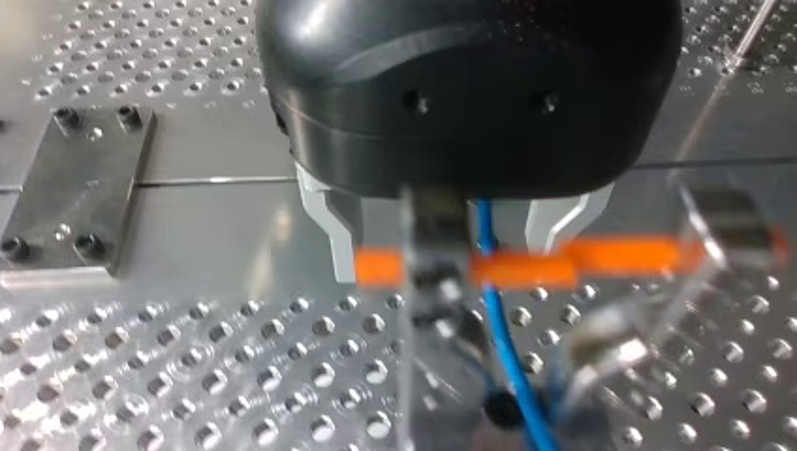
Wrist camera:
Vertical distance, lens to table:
0.207 m
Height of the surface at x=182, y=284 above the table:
0.000 m
